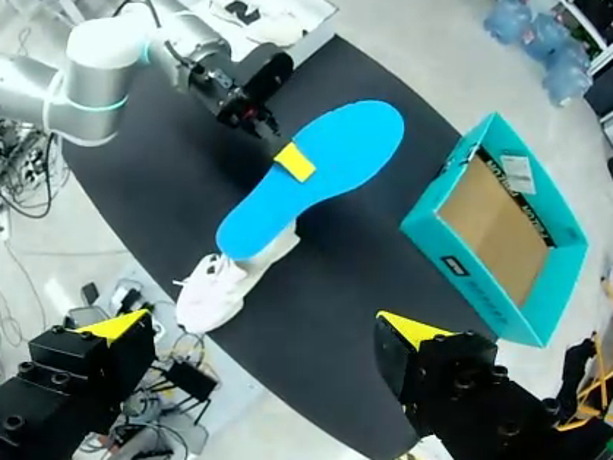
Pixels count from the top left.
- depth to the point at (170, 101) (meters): 0.61
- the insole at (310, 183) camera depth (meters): 0.34
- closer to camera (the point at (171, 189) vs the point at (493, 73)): point at (171, 189)
